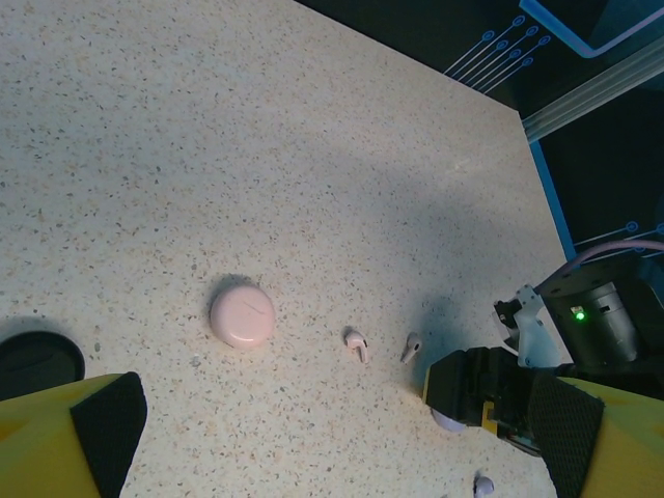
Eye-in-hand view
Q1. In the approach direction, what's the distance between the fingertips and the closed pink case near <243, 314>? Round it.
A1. roughly 18 cm

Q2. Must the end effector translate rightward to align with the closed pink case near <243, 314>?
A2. no

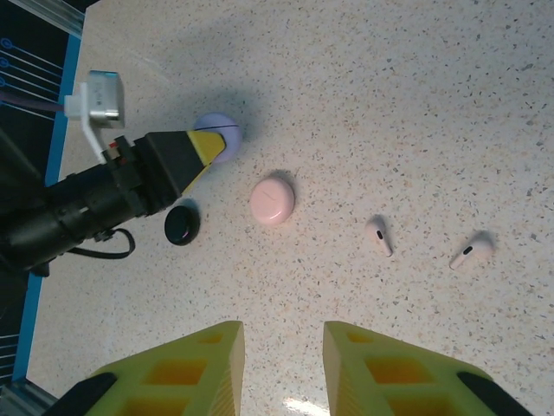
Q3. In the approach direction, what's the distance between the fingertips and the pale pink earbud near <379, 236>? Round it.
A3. roughly 18 cm

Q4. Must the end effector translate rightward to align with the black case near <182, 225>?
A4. no

